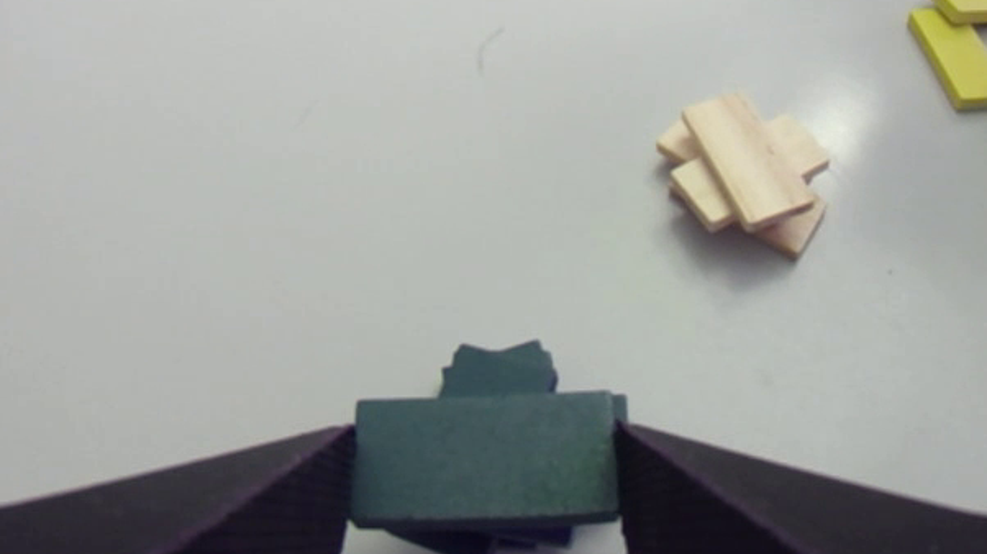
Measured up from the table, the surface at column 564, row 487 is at 0.028 m.
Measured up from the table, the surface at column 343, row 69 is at 0.000 m.
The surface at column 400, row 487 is 0.032 m above the table.
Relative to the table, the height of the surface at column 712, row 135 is 0.017 m.
